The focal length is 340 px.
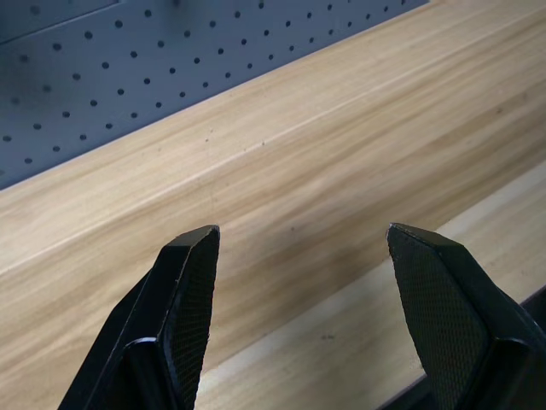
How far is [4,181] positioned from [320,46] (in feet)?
1.16

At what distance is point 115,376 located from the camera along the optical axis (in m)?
0.06

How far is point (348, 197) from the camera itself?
0.737ft

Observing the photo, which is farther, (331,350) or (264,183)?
(264,183)

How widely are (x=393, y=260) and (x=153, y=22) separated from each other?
0.29 meters

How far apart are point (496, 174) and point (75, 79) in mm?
339

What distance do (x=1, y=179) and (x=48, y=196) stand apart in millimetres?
82

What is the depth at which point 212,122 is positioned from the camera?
1.019 feet

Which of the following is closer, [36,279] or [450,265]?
[450,265]

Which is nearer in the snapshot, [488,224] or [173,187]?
[488,224]

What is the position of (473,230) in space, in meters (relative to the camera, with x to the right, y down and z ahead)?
(0.116, 0.014, 0.193)

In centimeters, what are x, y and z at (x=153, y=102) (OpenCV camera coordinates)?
(-11.9, -10.4, 33.3)

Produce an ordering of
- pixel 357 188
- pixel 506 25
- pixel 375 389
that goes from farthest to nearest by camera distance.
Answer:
1. pixel 506 25
2. pixel 357 188
3. pixel 375 389

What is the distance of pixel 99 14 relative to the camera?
266mm

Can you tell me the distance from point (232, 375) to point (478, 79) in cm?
29.7

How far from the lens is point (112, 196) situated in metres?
0.27

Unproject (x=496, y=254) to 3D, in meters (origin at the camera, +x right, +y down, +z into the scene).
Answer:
(0.122, 0.027, 0.182)

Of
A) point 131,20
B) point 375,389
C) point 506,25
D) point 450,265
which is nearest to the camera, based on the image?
point 450,265

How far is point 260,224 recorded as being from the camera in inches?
8.81

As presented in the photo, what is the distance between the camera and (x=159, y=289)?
0.07 meters

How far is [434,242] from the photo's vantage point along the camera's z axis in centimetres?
8.2

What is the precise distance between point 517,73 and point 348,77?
5.48 inches

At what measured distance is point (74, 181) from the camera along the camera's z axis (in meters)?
0.29
